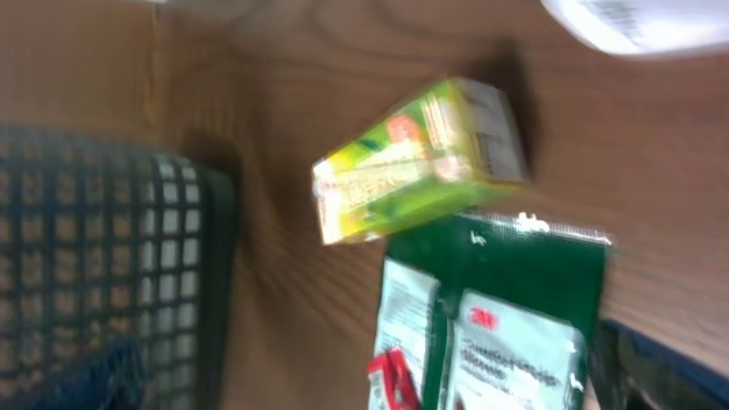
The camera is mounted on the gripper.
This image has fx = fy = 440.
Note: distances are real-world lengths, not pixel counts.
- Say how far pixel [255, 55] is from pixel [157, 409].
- 407 mm.
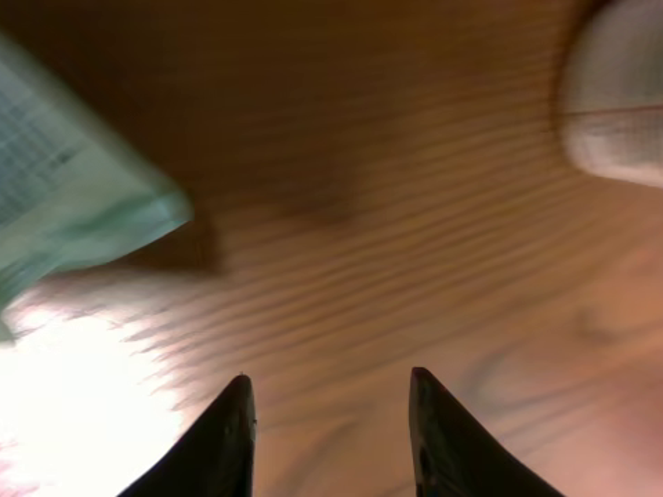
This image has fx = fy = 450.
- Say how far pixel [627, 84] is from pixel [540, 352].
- 123 mm.
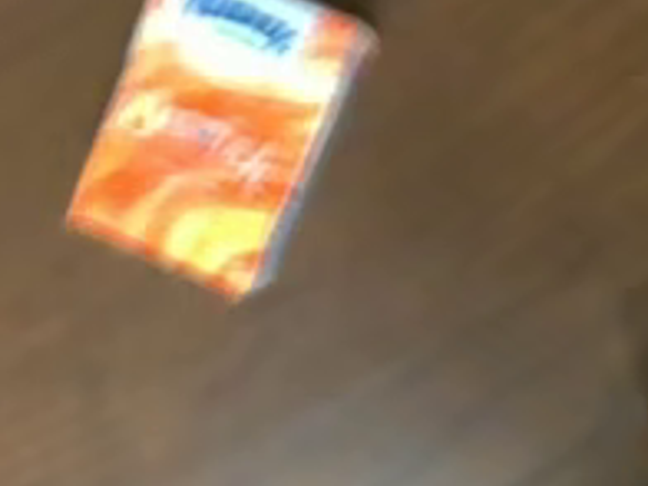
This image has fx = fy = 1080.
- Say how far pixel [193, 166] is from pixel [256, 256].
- 27 mm.
